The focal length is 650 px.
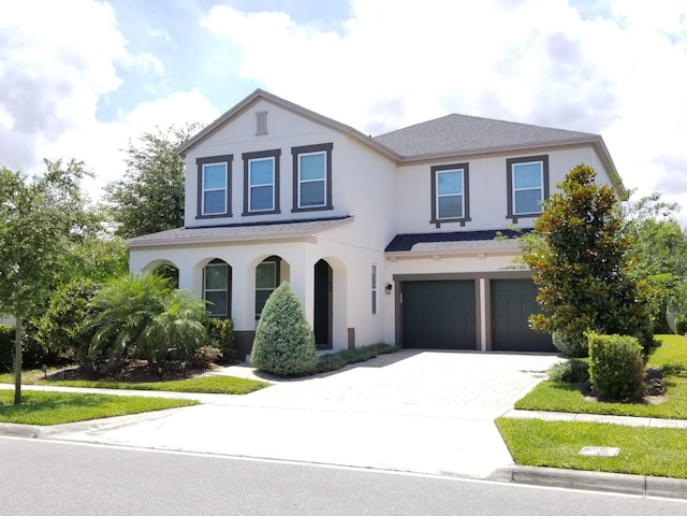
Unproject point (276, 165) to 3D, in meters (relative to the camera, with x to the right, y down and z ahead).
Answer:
(-2.02, -2.80, 19.59)

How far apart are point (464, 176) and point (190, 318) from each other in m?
10.4

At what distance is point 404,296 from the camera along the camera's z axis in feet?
68.5

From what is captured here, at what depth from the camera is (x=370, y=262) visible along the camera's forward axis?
783 inches

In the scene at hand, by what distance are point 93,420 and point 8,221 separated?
395 centimetres

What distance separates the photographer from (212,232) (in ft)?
59.9

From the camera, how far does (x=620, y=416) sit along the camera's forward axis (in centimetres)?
976

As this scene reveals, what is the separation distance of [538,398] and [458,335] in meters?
9.03

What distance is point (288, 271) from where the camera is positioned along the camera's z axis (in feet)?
62.3

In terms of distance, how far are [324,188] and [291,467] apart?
12.3 metres

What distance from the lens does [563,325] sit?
42.2 ft

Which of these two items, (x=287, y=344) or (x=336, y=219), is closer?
(x=287, y=344)

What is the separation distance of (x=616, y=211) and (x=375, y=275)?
8077mm

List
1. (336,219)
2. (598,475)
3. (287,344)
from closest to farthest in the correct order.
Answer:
1. (598,475)
2. (287,344)
3. (336,219)

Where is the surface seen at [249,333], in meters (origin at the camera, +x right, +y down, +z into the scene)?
(-2.42, 1.95, 16.77)

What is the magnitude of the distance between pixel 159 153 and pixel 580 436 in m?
25.3

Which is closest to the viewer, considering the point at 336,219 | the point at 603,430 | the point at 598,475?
the point at 598,475

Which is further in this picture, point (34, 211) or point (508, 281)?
point (508, 281)

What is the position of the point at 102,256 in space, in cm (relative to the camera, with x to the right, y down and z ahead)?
(-796, -5, 2145)

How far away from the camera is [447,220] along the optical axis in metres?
21.4

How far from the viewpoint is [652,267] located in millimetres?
13297

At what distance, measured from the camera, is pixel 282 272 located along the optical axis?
19.0 meters

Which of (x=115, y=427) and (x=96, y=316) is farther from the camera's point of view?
(x=96, y=316)
